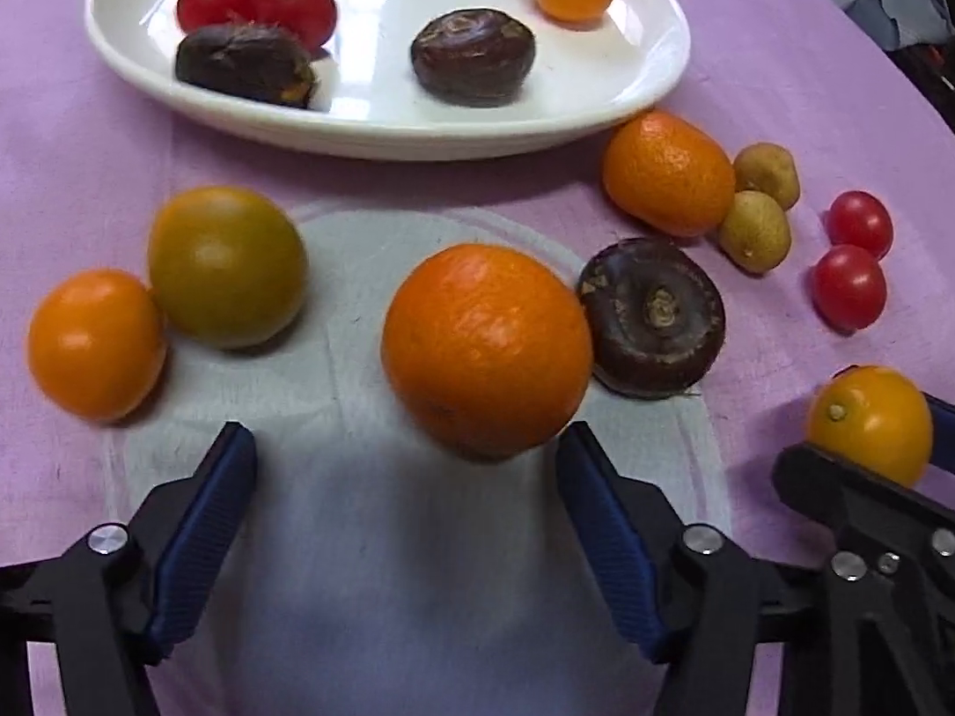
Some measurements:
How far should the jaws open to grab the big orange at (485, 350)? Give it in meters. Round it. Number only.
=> 0.04
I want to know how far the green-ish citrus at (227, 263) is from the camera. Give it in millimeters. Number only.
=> 112
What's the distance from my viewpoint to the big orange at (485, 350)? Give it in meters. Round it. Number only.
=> 0.10
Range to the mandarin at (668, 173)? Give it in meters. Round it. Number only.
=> 0.14
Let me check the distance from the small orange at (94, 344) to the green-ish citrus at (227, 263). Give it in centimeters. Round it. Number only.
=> 4
